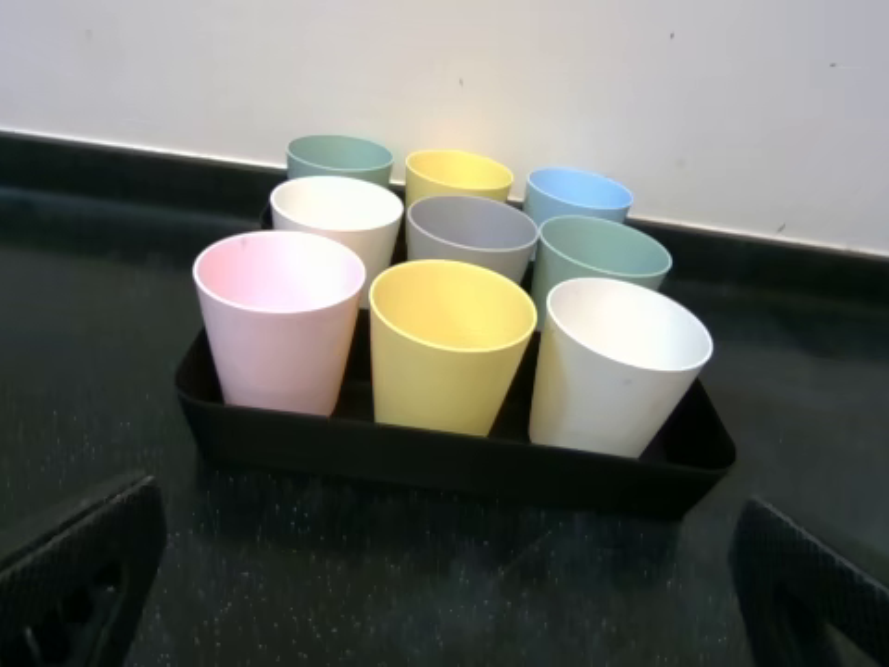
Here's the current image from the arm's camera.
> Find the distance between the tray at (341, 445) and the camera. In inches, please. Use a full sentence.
Looking through the camera, the tray at (341, 445) is about 11.0 in away.
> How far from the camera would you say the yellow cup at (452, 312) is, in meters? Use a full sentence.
The camera sees the yellow cup at (452, 312) at a depth of 0.322 m.
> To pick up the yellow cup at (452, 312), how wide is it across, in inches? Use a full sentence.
The span of the yellow cup at (452, 312) from edge to edge is 2.7 in.
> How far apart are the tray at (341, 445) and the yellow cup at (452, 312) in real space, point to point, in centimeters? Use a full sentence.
From the tray at (341, 445) to the yellow cup at (452, 312) it is 9.4 cm.
